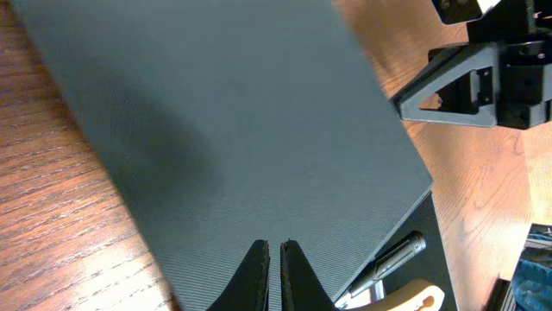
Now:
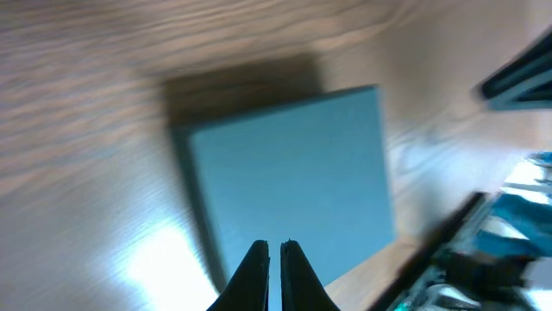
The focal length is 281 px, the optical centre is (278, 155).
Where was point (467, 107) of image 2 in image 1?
[484, 195]
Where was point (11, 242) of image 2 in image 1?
out of view
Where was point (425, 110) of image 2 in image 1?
[455, 205]
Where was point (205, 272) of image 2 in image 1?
out of view
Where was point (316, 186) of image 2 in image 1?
out of view
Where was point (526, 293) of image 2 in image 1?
out of view
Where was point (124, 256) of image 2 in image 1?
out of view
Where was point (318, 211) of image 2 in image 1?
out of view
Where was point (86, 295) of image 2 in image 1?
out of view
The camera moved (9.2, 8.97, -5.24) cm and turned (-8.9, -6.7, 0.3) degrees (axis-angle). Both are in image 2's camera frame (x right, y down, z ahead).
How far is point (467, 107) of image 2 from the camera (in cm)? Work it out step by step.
Match in image 1: (484, 195)
Lens distortion: small
Corrected for the turn = (484, 195) rotated by (8.9, 6.7, -0.3) degrees = (537, 152)
Disparity in x = 537 − 467 = 70 px
Pixels from centre = 537 − 278 = 259 px
Depth = (focal length × move right − pixels from centre × move ahead) / disparity = (281 × 9.2 − 259 × (-5.24)) / 70 = (2585.2 − (-1357.16)) / 70 = 3942.36 / 70 = 56.3 cm
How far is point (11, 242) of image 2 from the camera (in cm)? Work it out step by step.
Match in image 1: out of view, so can't triangulate
Depth ≈ 21.6 cm
